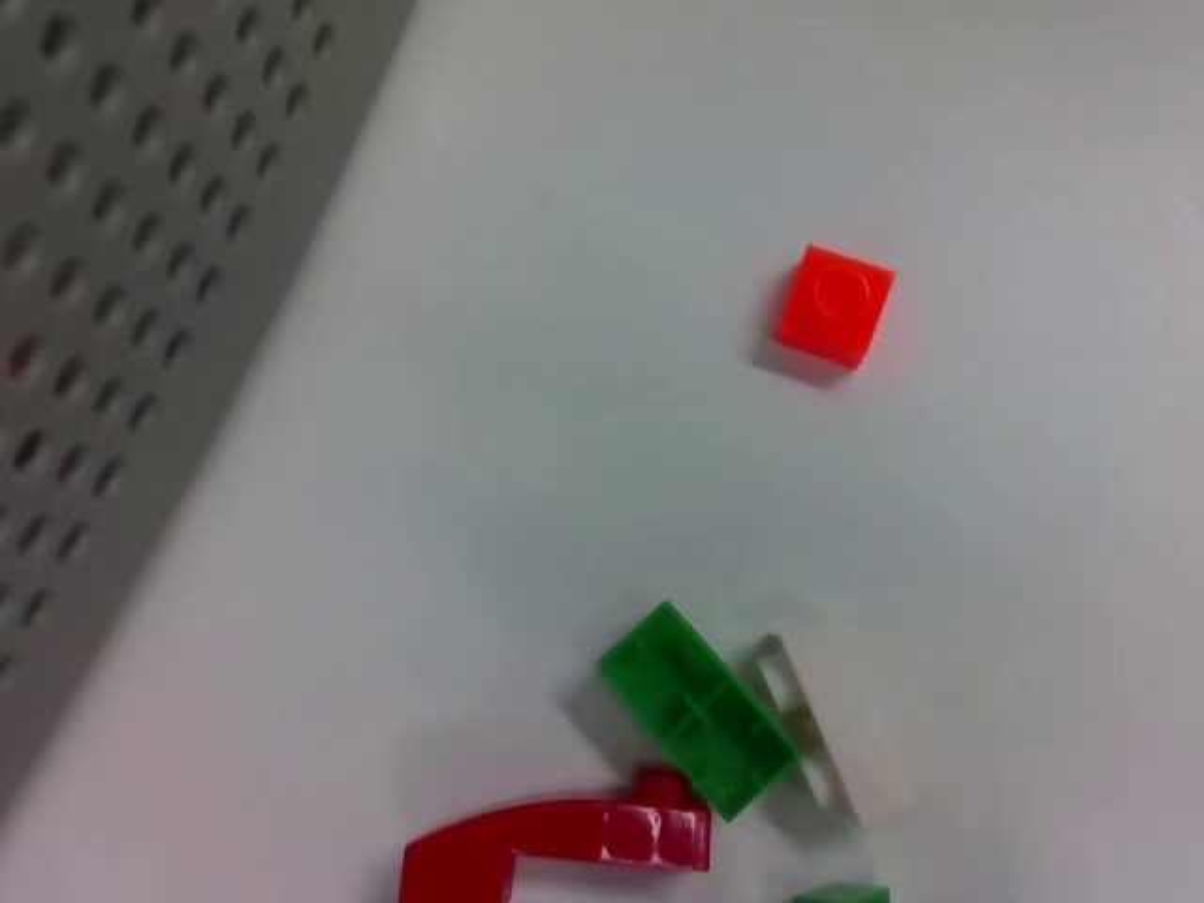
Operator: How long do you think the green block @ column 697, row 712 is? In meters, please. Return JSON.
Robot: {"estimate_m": 0.032}
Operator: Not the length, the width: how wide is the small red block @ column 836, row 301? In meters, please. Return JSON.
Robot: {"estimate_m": 0.016}
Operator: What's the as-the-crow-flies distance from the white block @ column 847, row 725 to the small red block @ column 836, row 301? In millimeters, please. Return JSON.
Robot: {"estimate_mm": 69}
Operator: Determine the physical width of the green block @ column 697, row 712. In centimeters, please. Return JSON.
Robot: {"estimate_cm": 1.7}
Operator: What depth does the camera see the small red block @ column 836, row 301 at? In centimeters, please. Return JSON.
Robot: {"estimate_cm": 19.2}
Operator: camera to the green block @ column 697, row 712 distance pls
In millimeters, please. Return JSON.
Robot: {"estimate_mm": 182}
